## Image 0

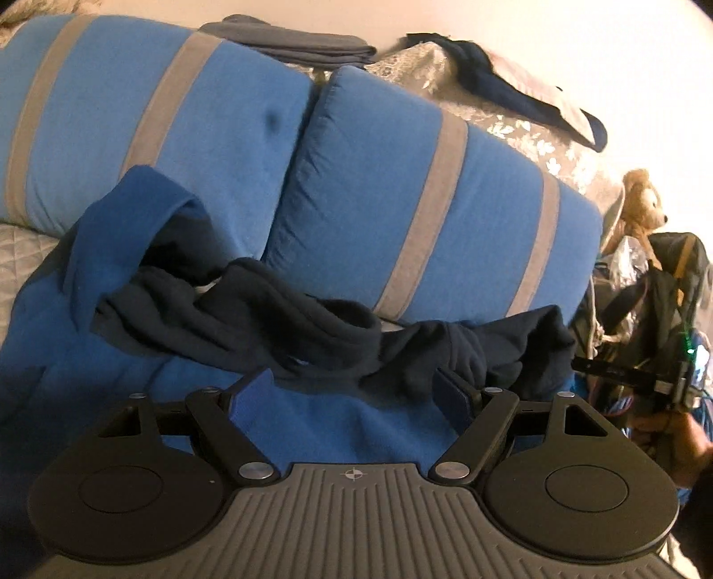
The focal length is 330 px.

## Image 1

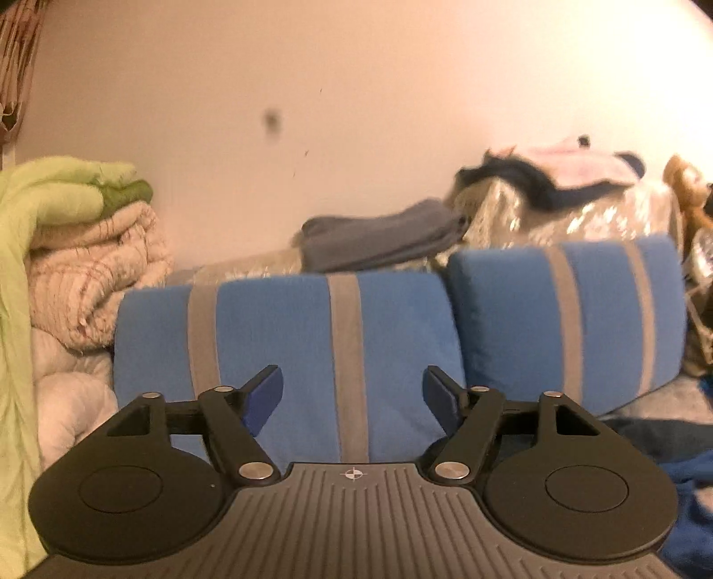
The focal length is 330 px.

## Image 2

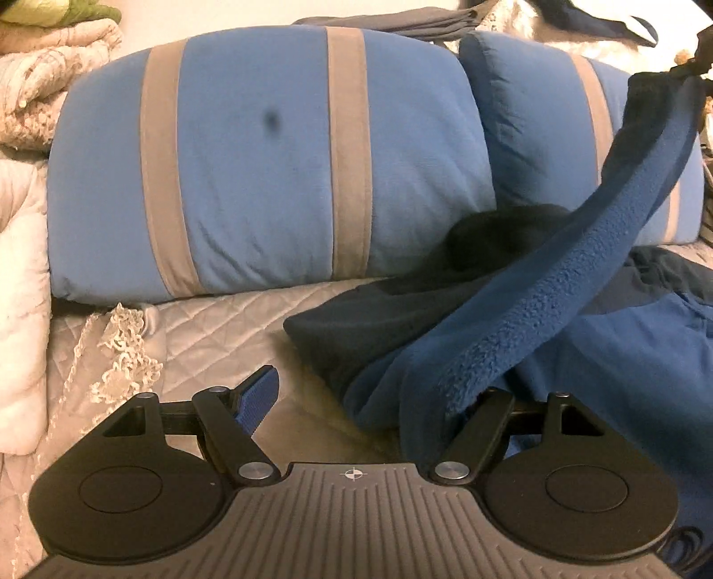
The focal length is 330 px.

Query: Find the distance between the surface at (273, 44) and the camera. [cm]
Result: 27.9 cm
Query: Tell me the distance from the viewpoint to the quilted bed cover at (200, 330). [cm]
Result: 33.5 cm
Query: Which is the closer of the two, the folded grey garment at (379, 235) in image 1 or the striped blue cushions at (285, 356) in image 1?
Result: The striped blue cushions
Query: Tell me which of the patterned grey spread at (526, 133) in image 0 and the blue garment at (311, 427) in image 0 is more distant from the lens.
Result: The patterned grey spread
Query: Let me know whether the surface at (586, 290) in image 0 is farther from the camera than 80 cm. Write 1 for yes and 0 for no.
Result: 0
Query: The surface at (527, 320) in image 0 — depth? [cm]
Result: 43.2 cm
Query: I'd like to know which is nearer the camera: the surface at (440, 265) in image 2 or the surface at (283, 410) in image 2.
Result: The surface at (283, 410) in image 2
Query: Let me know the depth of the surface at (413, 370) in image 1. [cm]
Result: 46.2 cm
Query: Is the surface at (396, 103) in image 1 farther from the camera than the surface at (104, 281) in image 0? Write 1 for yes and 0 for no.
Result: 1
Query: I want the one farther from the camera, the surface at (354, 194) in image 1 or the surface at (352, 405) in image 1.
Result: The surface at (354, 194) in image 1
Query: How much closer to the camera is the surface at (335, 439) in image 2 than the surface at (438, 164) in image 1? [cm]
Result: 50.3 cm
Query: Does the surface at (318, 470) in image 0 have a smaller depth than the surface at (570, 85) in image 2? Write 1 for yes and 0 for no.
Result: 1
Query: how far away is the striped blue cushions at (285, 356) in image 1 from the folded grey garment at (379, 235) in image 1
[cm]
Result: 28.8 cm
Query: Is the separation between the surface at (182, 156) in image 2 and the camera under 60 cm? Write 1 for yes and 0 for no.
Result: 1
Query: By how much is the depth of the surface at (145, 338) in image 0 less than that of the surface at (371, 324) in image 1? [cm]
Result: 21.9 cm
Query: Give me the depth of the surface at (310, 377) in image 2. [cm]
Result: 27.1 cm
